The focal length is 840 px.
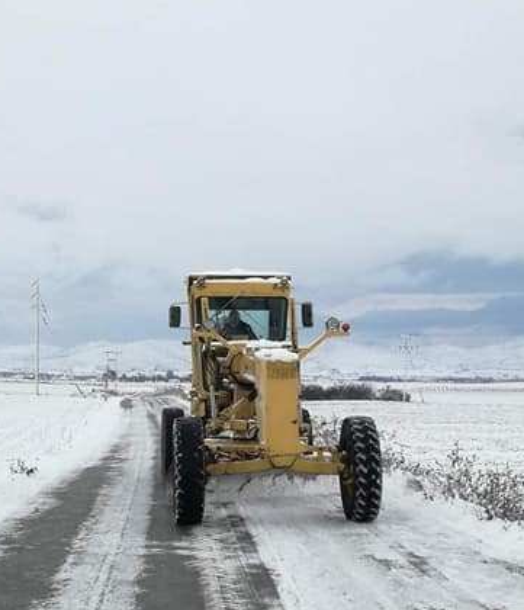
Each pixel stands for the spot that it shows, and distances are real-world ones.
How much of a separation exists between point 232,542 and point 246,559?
2.80 feet

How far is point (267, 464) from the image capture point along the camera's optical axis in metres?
9.75

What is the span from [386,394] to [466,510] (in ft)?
190

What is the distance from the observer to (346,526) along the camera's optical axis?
949 cm

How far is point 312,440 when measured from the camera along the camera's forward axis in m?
11.0

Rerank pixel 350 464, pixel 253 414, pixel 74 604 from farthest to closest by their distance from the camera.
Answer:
pixel 253 414
pixel 350 464
pixel 74 604

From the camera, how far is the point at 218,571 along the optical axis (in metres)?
7.30

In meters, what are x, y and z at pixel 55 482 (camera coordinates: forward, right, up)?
(13.60, -3.35, -2.89)

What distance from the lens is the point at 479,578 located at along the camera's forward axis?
7.10 m

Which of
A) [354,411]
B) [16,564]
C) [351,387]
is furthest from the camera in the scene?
[351,387]

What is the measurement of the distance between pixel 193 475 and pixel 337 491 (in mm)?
4037

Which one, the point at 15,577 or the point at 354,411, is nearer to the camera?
the point at 15,577

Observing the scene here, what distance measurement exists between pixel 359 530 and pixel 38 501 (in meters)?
4.74

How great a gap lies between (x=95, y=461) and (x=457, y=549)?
35.0ft

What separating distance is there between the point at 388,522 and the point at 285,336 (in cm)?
383

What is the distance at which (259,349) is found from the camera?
10.9m

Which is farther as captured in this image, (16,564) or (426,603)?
(16,564)

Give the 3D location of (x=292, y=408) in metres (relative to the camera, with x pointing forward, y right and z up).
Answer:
(9.94, 0.36, -1.24)

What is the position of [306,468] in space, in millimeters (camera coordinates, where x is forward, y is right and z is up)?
(9904, 531, -1932)

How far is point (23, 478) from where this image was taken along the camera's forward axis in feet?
46.2

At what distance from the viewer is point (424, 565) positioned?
24.8ft

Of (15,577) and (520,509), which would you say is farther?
(520,509)

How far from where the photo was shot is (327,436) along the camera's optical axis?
45.5ft
